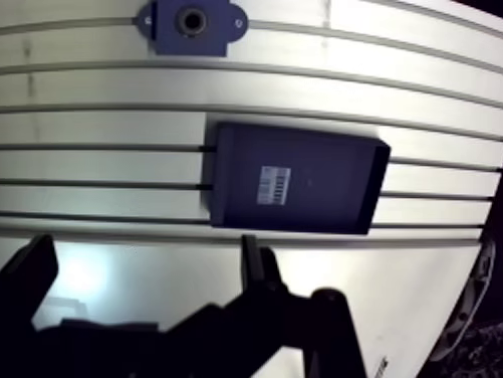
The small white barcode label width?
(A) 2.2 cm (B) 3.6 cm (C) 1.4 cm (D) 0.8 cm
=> B
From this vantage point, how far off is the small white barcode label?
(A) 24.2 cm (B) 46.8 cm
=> B
